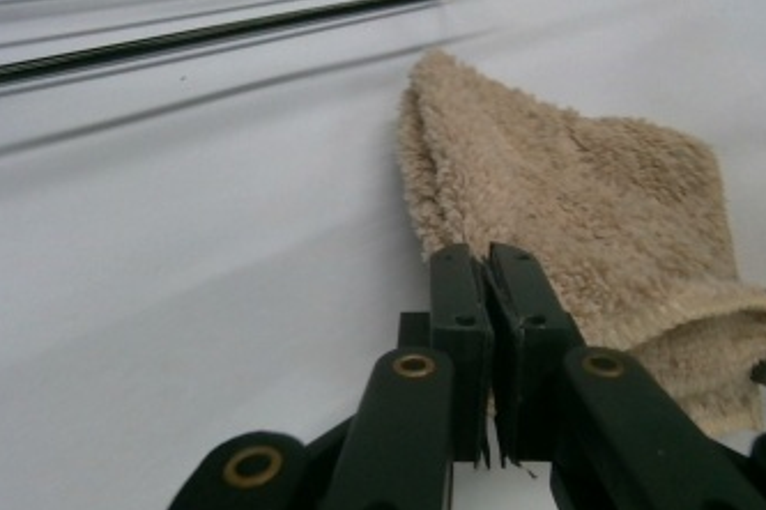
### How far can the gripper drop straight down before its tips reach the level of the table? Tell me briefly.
The tool tip's height over the table is 4.0 cm.

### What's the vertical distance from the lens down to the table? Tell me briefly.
The camera is 13.6 cm above the table.

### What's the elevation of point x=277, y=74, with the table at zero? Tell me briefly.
Relative to the table, the height of point x=277, y=74 is 0.0 cm.

